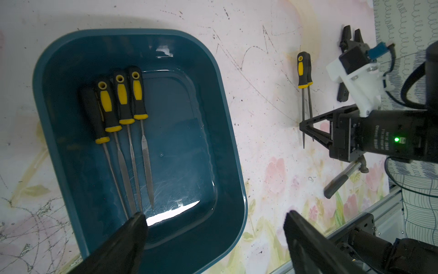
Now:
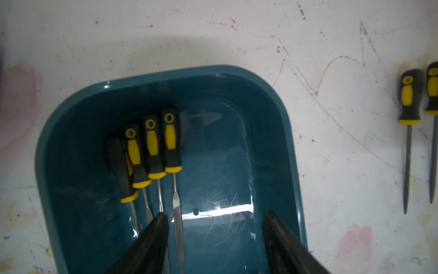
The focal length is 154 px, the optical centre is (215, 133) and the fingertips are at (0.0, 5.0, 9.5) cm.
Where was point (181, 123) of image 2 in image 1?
[144, 83]
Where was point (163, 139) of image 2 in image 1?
[131, 91]
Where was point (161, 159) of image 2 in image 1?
[130, 108]
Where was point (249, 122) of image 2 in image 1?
[197, 83]
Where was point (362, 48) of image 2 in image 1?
[265, 43]
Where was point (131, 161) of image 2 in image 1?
[104, 108]
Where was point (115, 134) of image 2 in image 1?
[88, 86]
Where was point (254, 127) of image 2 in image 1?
[200, 85]
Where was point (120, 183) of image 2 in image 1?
[95, 129]
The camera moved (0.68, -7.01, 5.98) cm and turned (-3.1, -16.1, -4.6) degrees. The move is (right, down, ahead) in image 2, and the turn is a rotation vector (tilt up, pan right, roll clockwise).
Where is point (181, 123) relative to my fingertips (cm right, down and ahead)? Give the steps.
Same point in image 1: (144, 83)
Lens distortion: small, but non-square pixels can throw off triangulation
Depth ≈ 16.2 cm
Right of the camera ≈ -3.7 cm
Down from the camera ≈ -0.9 cm
Offset = (right, down, depth) − fingertips = (-3.7, -0.9, 16.2) − (0.0, 5.0, 9.5) = (-3.7, -5.9, 6.7) cm
Between the fingers? no
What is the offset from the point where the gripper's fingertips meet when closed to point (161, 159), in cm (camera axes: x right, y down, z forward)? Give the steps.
Same point in image 1: (130, 108)
Lens distortion: small
Without the rotation = (130, 108) rotated by (3.1, 16.1, 4.6) degrees = (182, 98)
Disparity in y = 98 − 159 = -61 px
Pixels from centre = 98 − 133 = -35 px
Depth = (focal length × move down − pixels from centre × move ahead) ÷ disparity = (154 × (-7.01) − (-35) × 5.98) ÷ (-61) = (-1079.54 − (-209.3)) ÷ (-61) = -870.24 ÷ (-61) = 14.3 cm
Right of the camera = (x − centre x) × depth ÷ focal length = (161 − 215) × 14.3 ÷ 154 = -5.0 cm
Down from the camera = (y − centre y) × depth ÷ focal length = (159 − 133) × 14.3 ÷ 154 = 2.4 cm
Offset = (right, down, depth) − fingertips = (-5.0, 2.4, 14.3) − (0.0, 5.0, 9.5) = (-5.0, -2.6, 4.8) cm
Between the fingers? no
